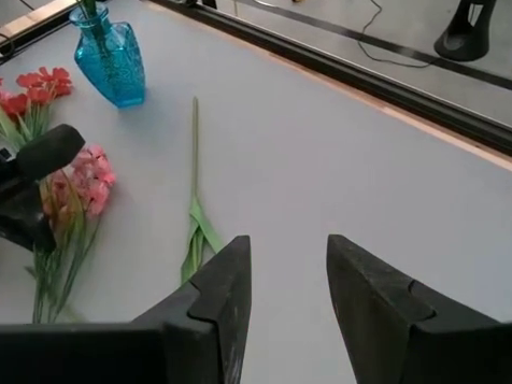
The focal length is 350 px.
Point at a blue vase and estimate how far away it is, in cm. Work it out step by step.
Location: (107, 54)
Edge pixels: (76, 62), (138, 49)
Apparent size = √((138 - 76)² + (62 - 49)²) = 63 px
True size ≈ 8.0 cm
Distance = focal length · true size / apparent size = 350 · 8.0 / 63 = 44.4 cm
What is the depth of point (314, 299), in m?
0.31
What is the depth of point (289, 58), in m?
0.53
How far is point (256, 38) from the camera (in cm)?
56.5
